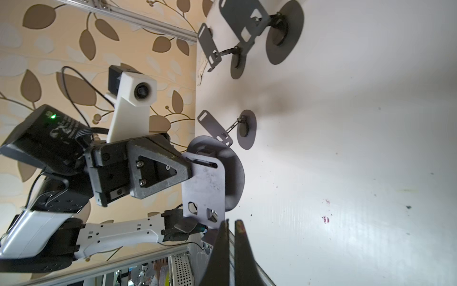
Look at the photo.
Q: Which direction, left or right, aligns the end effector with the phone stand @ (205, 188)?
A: Left
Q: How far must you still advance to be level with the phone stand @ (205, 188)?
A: 79 mm
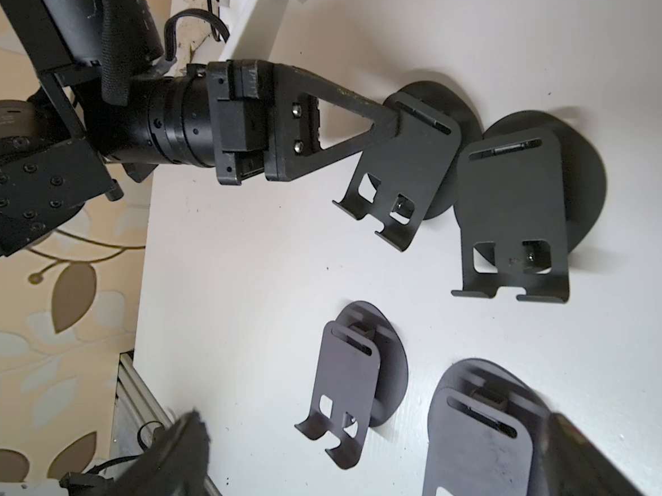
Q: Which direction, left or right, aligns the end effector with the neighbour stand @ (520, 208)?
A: Right
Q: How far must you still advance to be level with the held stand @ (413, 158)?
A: 180 mm
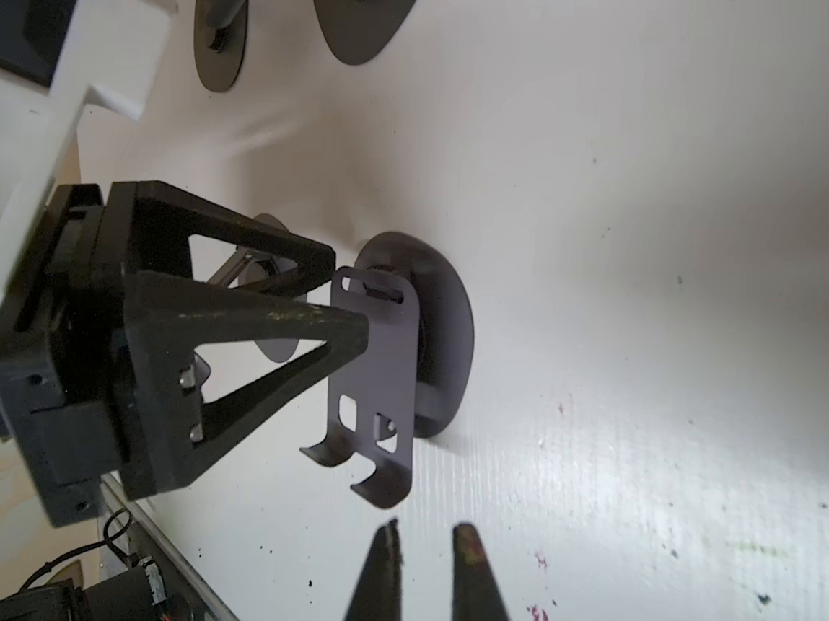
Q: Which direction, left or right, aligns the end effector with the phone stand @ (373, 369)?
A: Left
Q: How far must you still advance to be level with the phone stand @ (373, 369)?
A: 108 mm
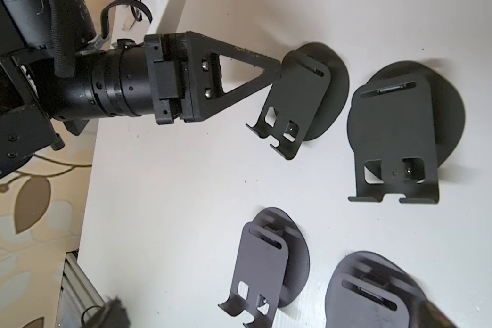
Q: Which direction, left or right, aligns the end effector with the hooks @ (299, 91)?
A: Right
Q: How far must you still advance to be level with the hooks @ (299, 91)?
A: 220 mm
